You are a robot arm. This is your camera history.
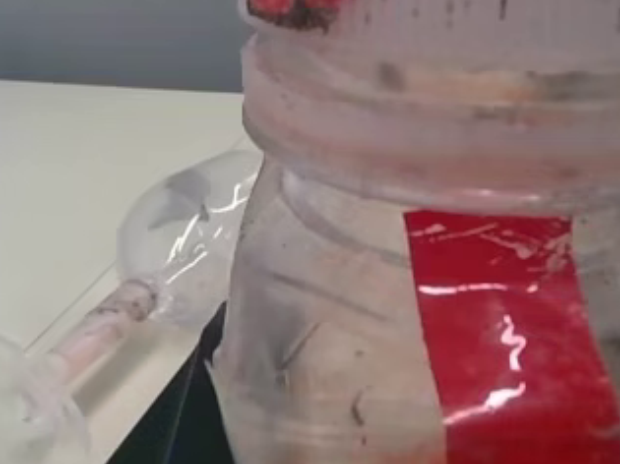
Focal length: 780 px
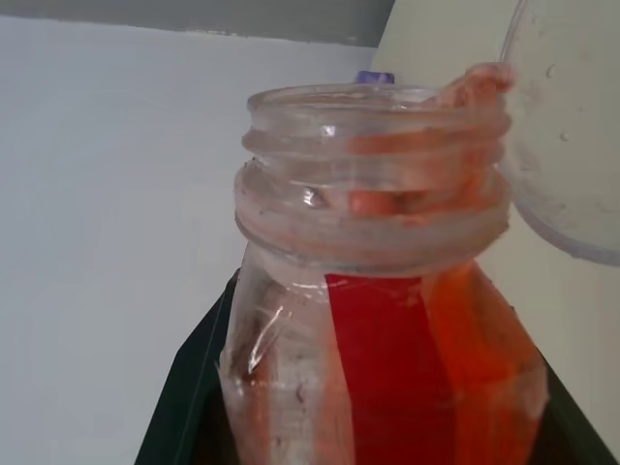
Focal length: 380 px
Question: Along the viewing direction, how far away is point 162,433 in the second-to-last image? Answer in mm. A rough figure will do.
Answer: 68

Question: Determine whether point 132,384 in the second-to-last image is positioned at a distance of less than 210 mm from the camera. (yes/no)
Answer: no

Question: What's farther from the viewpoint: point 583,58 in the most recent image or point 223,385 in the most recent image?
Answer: point 583,58 in the most recent image

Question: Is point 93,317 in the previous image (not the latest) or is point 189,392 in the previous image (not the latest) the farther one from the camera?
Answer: point 93,317 in the previous image (not the latest)

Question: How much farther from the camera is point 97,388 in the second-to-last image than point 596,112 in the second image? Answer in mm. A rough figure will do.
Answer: 83

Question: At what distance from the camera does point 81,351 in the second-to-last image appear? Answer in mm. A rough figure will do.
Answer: 299

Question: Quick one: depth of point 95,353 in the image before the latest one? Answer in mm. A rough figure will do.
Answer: 303

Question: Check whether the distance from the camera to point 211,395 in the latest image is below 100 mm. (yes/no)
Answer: yes

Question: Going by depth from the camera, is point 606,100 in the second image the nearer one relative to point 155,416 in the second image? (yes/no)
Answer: no

